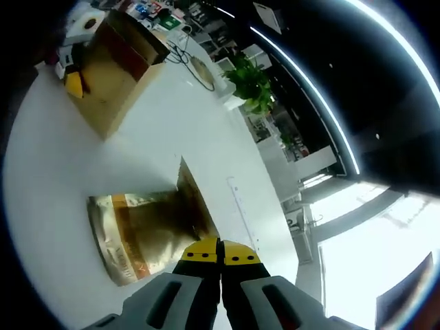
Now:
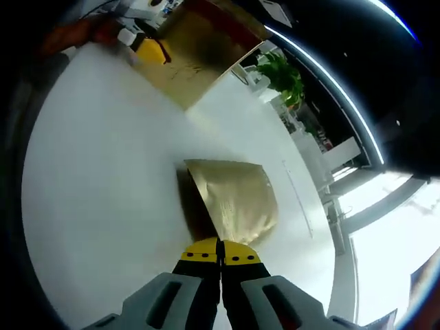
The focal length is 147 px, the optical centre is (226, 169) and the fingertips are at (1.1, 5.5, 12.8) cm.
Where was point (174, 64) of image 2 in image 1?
[93, 95]
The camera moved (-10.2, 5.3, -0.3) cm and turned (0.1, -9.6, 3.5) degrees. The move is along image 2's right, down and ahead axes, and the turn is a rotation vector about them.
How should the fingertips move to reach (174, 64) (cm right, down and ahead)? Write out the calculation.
Same point in image 1: (93, 95)
Lens distortion: noticeable, but triangulation still works here
Corrected for the turn = (93, 95) rotated by (-0.1, 9.6, -3.5) degrees = (129, 111)
Shift in y = 111 - 64 = 47 px
Pixels from centre = 111 - 169 = -58 px
Depth = (focal length · move down - pixels from centre · move ahead) / shift = (147 · 5.3 - (-58) · (-0.3)) / 47 = (779.1 - 17.4) / 47 = 761.7 / 47 = 16.2 cm
Right of the camera ≈ -7.5 cm
Down from the camera ≈ -15.1 cm
From the fingertips = (right, down, depth) - fingertips = (-7.5, -15.1, 16.2) - (1.1, 5.5, 12.8) = (-8.6, -20.6, 3.4) cm
Between the fingers? no
